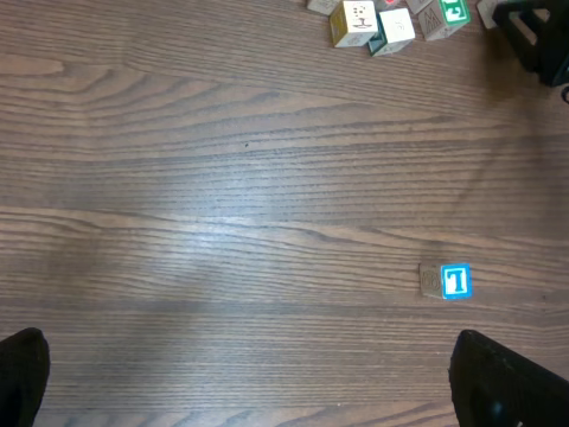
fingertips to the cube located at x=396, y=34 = right 5.5 in; up 2.6 in; forward 12.5 in
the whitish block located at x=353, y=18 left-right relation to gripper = right
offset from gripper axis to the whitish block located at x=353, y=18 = right 3.9 in; up 3.1 in
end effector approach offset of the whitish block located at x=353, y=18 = 12.4 in
